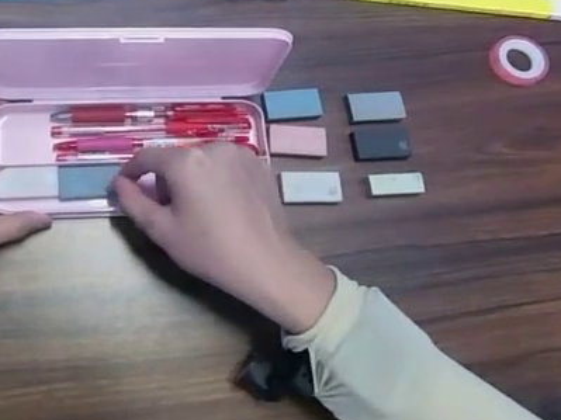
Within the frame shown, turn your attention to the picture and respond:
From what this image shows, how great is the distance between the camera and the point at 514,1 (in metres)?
0.601

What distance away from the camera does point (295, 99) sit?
0.526 m

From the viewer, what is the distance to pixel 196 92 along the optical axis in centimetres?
49.8

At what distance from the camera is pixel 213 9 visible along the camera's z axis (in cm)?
52.5

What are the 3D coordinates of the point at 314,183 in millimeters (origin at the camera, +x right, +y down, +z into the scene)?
(24, -23, 514)

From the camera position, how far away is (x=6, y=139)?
1.488ft

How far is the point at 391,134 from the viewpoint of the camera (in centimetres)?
54.4

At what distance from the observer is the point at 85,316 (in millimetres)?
462

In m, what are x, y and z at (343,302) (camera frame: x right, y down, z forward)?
(0.033, 0.056, 0.412)

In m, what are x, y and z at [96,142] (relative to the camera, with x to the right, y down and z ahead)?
(-0.132, -0.052, 0.471)

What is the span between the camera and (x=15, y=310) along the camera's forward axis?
447mm

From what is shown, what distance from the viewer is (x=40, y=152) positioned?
1.504 ft
